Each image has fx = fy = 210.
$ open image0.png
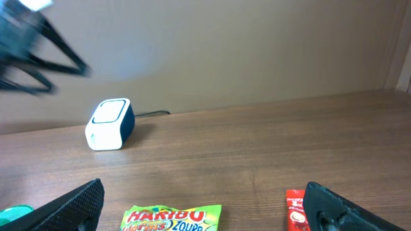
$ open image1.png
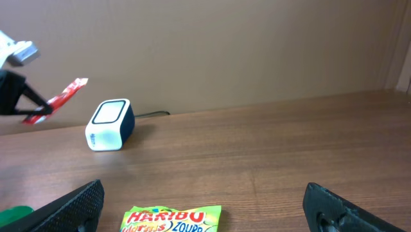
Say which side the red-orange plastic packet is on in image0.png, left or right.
Right.

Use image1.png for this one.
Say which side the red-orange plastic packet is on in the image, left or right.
Left.

